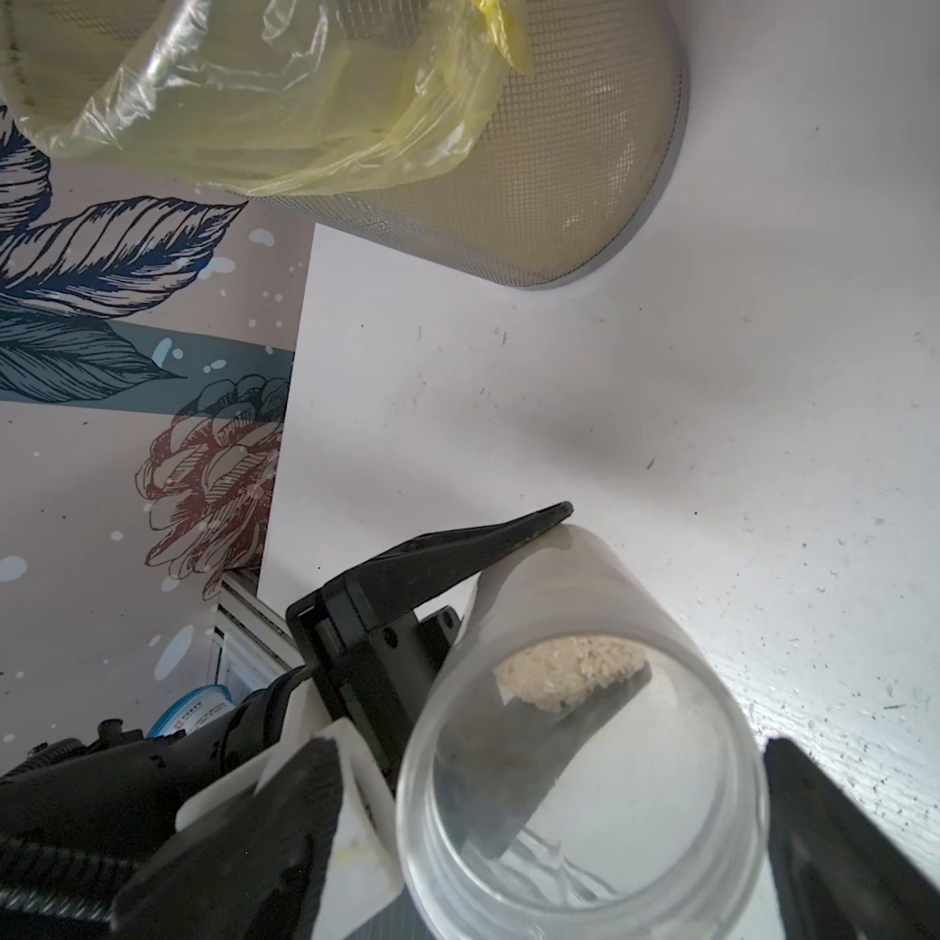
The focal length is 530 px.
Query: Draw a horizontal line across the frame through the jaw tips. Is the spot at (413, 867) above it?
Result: no
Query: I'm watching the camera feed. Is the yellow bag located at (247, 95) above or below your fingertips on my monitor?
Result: above
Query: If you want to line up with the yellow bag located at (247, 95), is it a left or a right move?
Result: left
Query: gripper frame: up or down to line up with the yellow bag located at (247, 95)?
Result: up
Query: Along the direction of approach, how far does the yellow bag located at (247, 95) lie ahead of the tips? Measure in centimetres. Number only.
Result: 12.3
